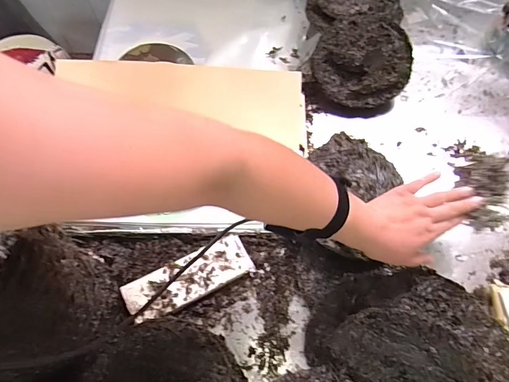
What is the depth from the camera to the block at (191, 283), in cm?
58.2
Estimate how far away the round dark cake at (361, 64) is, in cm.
72.5
